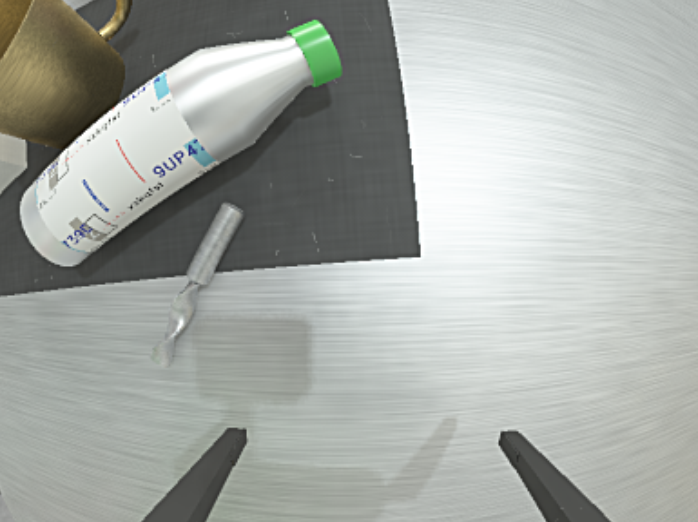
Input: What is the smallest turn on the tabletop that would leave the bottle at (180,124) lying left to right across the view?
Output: 27 deg
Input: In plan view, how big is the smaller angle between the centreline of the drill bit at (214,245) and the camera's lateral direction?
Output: 59 deg
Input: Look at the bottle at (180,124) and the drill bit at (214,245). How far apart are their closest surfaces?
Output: 17mm
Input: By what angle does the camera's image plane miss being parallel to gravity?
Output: 90 deg
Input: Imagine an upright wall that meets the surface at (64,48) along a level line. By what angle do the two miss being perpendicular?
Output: 88 deg
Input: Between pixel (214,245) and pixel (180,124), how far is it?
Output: 59mm
